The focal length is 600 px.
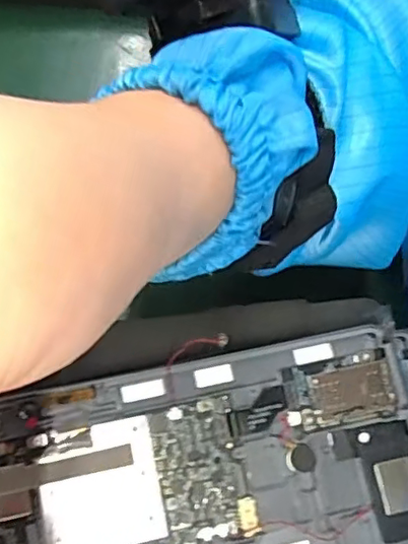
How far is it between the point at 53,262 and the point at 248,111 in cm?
6.9

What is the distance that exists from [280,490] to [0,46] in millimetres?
345

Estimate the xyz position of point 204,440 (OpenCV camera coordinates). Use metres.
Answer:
(0.000, 0.057, 0.208)

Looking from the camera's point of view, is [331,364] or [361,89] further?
[331,364]

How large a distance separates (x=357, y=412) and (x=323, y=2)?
14.4 centimetres

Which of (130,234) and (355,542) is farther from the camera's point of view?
(355,542)

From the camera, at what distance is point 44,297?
0.316ft

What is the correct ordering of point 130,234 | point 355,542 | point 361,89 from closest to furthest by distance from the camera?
point 130,234 < point 361,89 < point 355,542

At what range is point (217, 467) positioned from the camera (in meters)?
0.207

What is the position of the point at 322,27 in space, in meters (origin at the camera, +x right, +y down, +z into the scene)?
(0.036, -0.076, 0.186)

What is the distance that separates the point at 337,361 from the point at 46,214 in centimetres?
15.1

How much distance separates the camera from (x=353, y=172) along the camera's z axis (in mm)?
194

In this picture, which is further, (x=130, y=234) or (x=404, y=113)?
(x=404, y=113)

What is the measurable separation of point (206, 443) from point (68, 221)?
130 mm

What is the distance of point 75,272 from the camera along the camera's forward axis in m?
0.100

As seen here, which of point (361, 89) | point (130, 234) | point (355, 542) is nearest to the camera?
point (130, 234)

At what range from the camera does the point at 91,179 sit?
4.13 inches

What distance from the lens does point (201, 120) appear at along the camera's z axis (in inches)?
5.42

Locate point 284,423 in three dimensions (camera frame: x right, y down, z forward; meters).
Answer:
(0.027, 0.052, 0.213)

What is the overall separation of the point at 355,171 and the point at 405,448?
0.323 feet

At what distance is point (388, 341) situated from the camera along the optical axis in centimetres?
22.2

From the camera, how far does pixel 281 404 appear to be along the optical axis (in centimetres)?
21.4

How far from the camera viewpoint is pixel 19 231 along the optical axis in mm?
93
